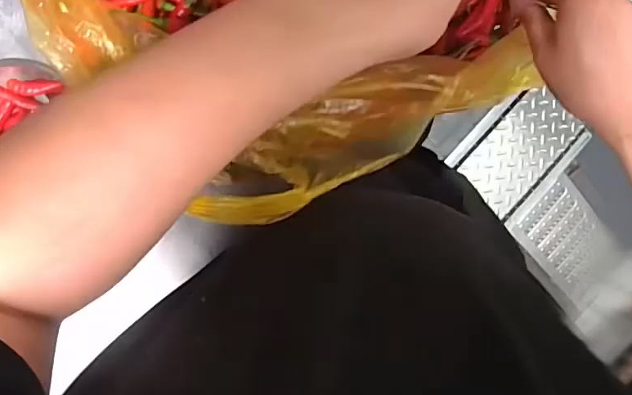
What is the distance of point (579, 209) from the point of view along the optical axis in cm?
134.6

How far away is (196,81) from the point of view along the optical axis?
0.655 feet

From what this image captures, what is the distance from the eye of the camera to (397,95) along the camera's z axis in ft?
1.017

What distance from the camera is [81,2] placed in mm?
266

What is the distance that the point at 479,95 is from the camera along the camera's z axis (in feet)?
1.050

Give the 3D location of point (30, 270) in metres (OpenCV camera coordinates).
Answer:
(-0.121, 0.029, 0.186)

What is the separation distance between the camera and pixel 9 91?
0.337 meters

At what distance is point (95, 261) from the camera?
0.197m

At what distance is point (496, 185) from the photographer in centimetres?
127.3

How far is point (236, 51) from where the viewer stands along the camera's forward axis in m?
0.203

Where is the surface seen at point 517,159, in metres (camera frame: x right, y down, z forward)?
(0.536, -0.110, 1.264)
